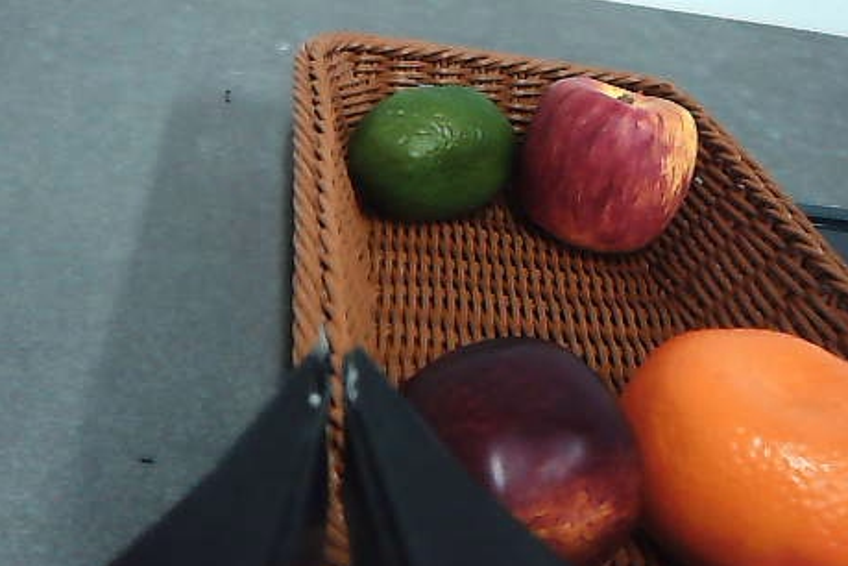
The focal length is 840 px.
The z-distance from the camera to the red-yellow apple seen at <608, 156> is 33.6 cm.
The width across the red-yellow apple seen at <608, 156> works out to 6.8 cm.
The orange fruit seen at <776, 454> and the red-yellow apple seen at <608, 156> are 14.8 cm apart.
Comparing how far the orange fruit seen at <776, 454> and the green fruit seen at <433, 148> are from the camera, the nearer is the orange fruit.
